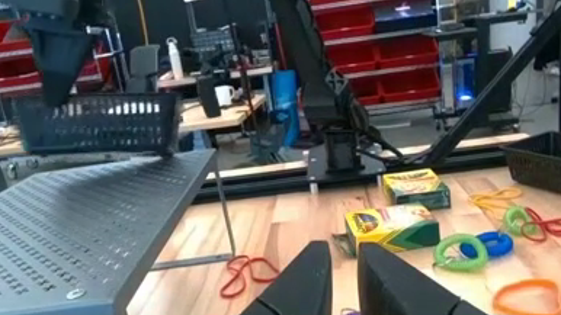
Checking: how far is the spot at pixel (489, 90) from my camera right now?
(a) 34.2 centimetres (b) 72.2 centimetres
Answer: b
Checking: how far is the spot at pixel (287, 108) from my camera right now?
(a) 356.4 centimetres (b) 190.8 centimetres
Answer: a
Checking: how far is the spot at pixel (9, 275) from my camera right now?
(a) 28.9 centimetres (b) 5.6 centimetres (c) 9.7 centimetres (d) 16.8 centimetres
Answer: a
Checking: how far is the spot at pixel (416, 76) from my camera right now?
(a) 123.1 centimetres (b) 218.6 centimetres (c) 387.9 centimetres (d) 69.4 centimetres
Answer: c
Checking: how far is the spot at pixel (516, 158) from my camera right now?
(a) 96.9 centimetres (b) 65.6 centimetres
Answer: b
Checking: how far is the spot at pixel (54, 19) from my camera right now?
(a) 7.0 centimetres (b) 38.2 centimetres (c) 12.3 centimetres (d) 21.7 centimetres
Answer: b
